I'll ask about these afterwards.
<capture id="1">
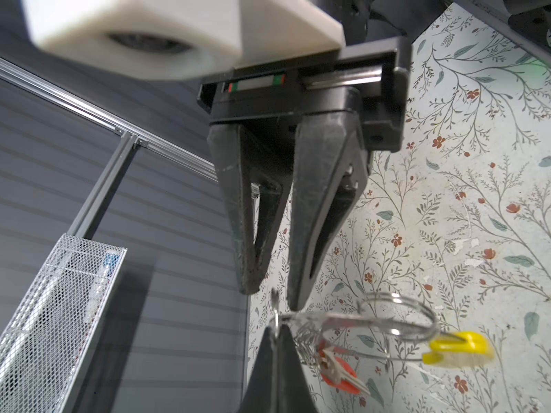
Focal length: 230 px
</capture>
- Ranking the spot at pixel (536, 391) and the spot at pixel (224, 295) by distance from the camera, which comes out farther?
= spot at pixel (224, 295)
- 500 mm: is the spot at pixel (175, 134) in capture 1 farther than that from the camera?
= yes
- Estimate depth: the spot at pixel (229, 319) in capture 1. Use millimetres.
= 662
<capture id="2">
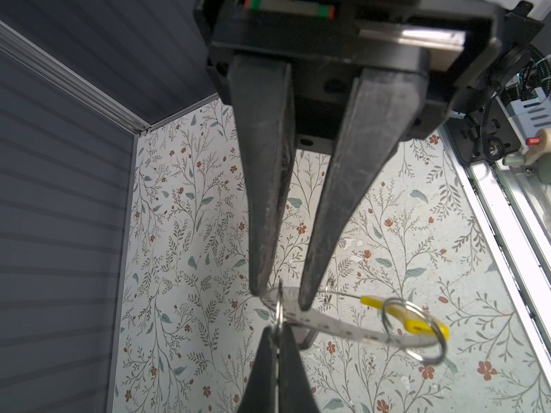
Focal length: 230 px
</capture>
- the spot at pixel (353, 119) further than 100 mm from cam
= no
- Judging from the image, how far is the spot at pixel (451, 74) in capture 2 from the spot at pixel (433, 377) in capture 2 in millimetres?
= 356
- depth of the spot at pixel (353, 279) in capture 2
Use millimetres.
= 364
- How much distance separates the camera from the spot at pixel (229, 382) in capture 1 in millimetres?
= 590
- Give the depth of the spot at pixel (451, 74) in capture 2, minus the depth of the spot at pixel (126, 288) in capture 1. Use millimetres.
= -463
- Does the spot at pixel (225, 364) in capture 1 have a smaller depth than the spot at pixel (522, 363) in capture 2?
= no
